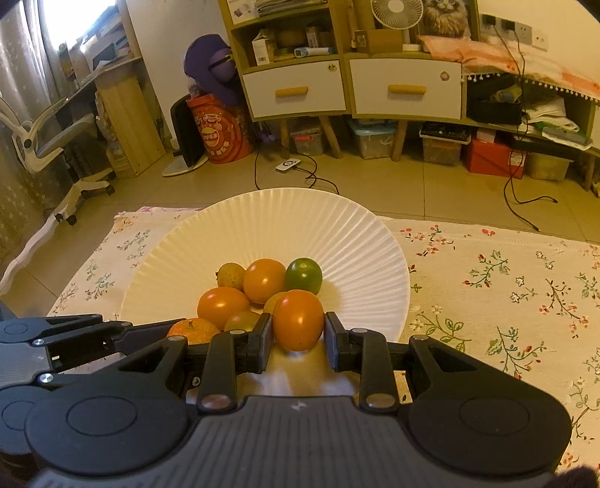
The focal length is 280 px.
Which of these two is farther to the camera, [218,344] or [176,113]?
[176,113]

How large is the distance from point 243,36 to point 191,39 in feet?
1.561

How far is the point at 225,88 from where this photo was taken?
0.965 metres

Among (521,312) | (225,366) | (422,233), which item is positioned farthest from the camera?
(422,233)

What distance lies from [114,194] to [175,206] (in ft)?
2.192

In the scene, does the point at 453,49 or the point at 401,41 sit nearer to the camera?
the point at 453,49

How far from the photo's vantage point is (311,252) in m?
0.225

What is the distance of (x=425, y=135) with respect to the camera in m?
0.813

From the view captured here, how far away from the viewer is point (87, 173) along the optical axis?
4.703 ft

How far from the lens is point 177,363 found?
7.2 cm

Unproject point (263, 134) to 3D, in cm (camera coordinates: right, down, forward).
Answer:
(-14.2, -49.4, 106.9)

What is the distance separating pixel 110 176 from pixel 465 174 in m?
1.958

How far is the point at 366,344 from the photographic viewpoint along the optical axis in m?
0.087

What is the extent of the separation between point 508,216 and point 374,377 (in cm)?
85.4

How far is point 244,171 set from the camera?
1.106 metres

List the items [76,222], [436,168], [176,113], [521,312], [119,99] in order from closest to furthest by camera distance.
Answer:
1. [521,312]
2. [436,168]
3. [176,113]
4. [119,99]
5. [76,222]

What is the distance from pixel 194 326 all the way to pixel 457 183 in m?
0.923

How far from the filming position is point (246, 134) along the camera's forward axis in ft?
3.847

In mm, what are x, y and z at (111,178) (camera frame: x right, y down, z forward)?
(-1238, -511, 1501)

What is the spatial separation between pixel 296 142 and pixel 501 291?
1.009m

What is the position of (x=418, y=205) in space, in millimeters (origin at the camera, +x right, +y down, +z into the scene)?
(355, -144, 755)

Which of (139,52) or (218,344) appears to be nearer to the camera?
(218,344)

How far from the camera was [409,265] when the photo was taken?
8.23 inches
